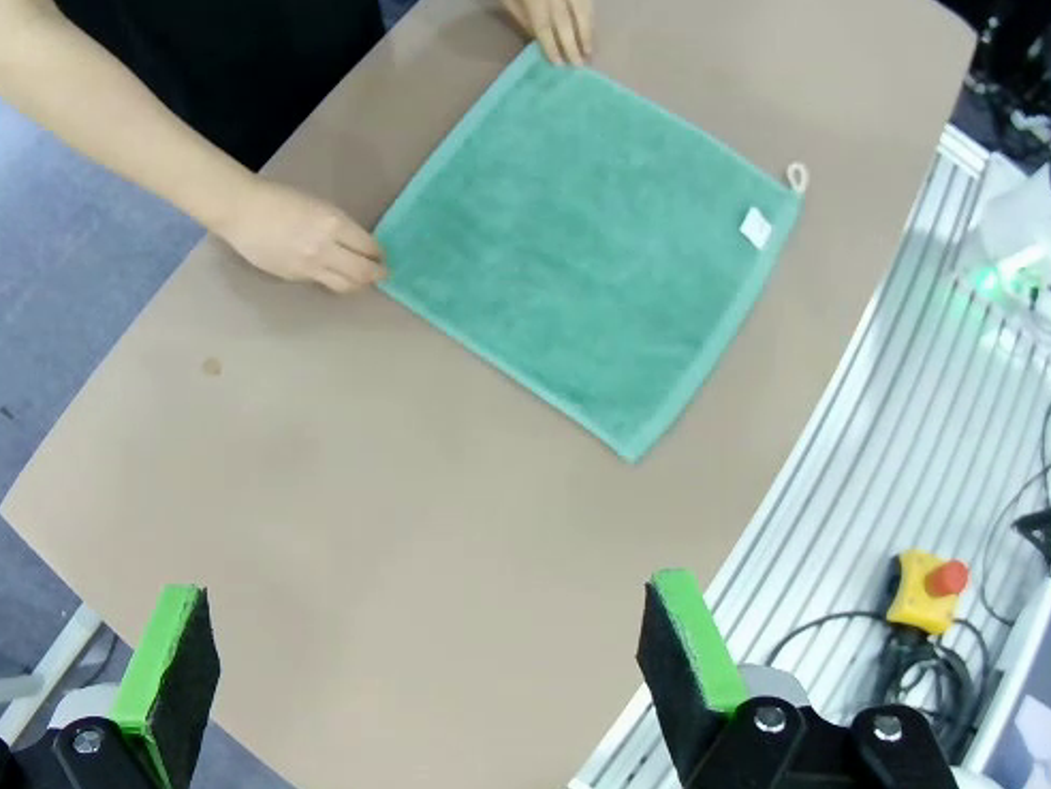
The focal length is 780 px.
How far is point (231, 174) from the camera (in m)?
0.630
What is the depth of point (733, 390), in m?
0.691
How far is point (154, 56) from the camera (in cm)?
68.0
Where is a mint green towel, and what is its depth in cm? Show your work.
Position in the image: (569, 240)
Opposite edges: (444, 141), (729, 338)
Size in pixels = √((729 − 444)² + (338 − 141)²) = 346 px
Actual size ≈ 34.5 cm
Depth = focal length × actual size / size in pixels = 780 × 34.5 / 346 = 77.8 cm
